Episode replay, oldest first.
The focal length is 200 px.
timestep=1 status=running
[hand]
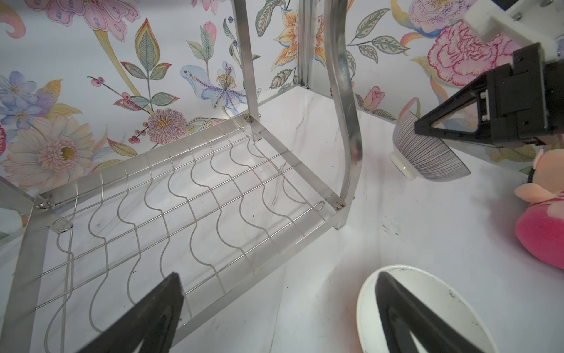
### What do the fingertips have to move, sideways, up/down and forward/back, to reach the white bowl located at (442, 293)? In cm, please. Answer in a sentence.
Shift 17.4 cm to the right, 11.3 cm down and 6.9 cm forward.

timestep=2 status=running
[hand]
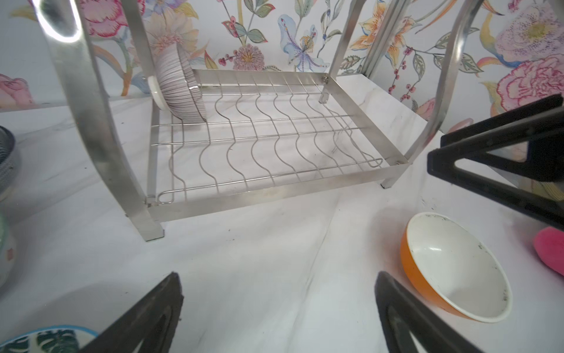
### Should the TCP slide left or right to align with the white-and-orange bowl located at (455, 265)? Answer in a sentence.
The answer is right.

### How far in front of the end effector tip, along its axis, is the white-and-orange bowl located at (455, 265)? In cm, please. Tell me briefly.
13.1 cm or so.

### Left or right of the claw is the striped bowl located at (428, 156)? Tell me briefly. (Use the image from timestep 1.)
From what I can see, right.

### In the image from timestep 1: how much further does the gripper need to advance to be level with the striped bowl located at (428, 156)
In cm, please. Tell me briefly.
Looks like 17.0 cm.

